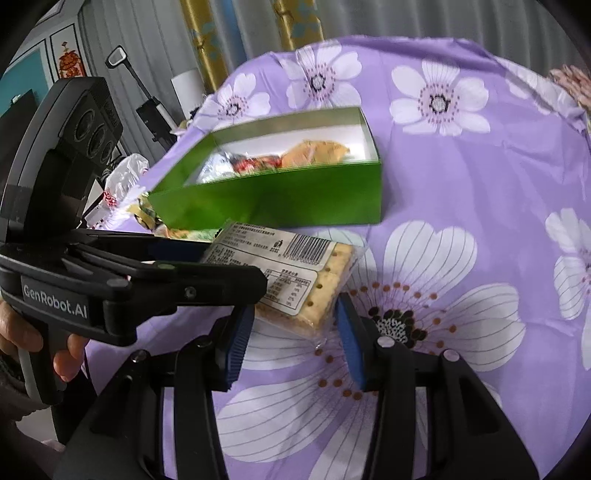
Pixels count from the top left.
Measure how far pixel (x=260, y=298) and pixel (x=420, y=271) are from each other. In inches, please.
5.4 inches
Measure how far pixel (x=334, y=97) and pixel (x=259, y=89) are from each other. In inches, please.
9.2 inches
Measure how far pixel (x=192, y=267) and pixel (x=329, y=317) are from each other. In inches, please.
2.8 inches
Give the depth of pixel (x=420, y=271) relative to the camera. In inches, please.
6.7 inches
